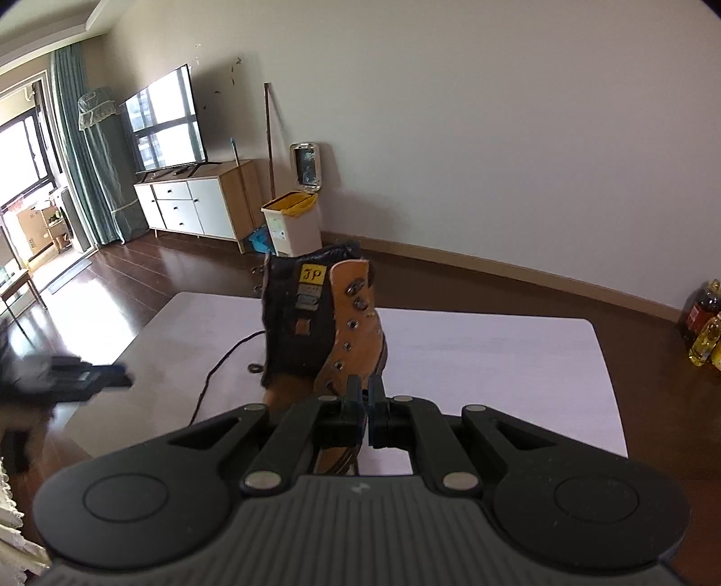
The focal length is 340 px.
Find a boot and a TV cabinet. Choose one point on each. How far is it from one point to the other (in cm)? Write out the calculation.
Boot: at (356, 325), depth ≈ 30.7 cm
TV cabinet: at (194, 203), depth ≈ 202.5 cm
Gap across the image ≈ 133.6 cm
Depth gap = 202.5 - 30.7 = 171.8 cm
Straight-line distance = sqrt(gap across the image^2 + depth gap^2) = sqrt(133.6^2 + 171.8^2) = 217.6 cm
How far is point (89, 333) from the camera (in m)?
1.680
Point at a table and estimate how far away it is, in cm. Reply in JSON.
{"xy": [496, 361], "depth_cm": 39.7}
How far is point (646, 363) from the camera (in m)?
1.001
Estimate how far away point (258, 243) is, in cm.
205.0
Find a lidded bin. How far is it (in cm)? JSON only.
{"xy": [293, 226], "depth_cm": 171.8}
